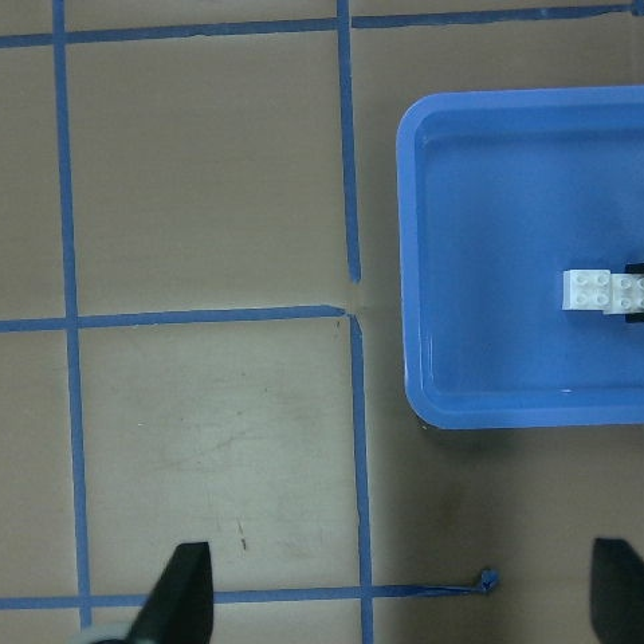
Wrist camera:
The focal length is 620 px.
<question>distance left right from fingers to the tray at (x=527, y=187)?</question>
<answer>131 millimeters to the right</answer>
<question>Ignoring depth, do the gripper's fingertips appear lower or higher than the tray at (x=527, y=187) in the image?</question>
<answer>lower</answer>
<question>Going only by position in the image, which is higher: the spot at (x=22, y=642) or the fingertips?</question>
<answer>the fingertips</answer>
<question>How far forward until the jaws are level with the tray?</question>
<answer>373 millimeters</answer>
